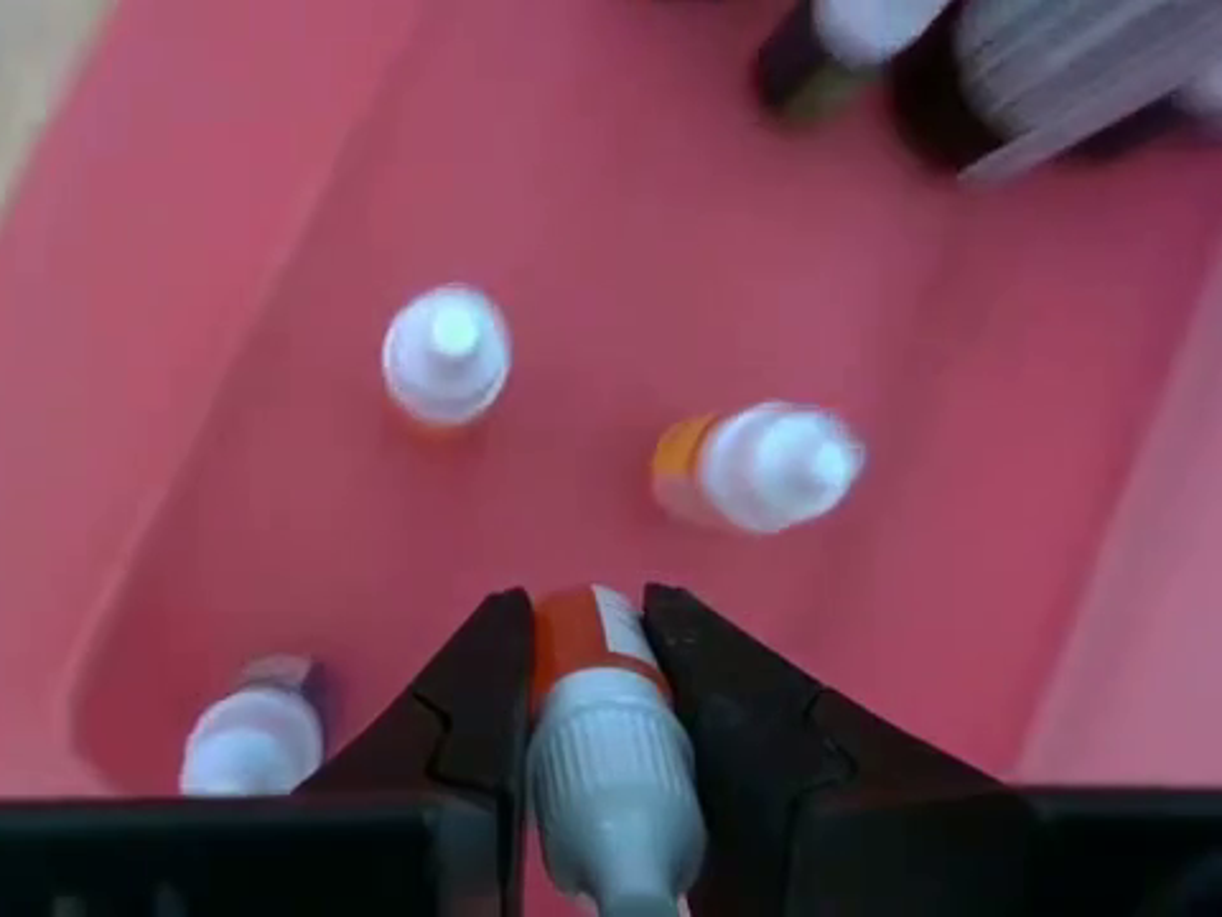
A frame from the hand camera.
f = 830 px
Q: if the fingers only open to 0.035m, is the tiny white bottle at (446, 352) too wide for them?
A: nope
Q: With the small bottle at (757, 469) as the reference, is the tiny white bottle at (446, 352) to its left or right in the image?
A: left
